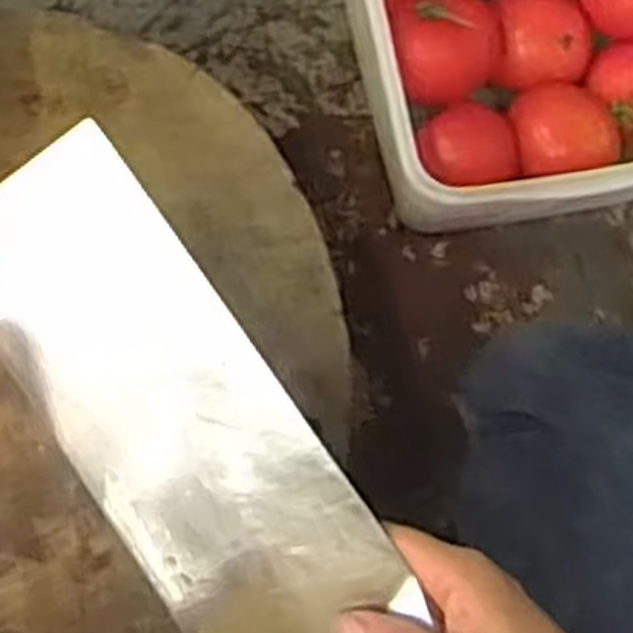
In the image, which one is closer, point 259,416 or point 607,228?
point 259,416

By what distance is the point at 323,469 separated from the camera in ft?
1.41

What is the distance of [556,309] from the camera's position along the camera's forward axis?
0.66 meters

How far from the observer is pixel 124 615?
520 mm

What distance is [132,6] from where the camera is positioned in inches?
27.09

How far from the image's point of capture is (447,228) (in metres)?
0.66

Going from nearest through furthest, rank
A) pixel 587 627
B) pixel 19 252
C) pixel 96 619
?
pixel 19 252
pixel 96 619
pixel 587 627

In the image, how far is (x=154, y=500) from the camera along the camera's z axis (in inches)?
17.45

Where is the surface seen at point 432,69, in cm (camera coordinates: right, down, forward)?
(6.2, -13.4, 61.0)

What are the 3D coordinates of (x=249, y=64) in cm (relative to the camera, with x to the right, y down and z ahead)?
(-4.2, -15.6, 68.5)

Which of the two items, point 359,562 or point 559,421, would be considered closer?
point 359,562

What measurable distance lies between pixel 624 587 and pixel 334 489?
262 mm

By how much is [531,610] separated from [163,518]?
146 millimetres

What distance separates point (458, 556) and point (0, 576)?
222 mm

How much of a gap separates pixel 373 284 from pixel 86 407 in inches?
10.05

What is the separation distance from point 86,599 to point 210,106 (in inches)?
10.24

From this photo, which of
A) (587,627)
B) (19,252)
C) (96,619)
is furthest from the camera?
(587,627)

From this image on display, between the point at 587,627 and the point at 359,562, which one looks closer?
the point at 359,562

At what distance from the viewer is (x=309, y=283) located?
0.56 meters

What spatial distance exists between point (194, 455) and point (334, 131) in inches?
11.73

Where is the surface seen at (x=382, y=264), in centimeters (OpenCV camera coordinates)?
(3.8, -3.1, 66.0)

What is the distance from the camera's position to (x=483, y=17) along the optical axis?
1.993 feet

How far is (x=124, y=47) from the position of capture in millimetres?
592
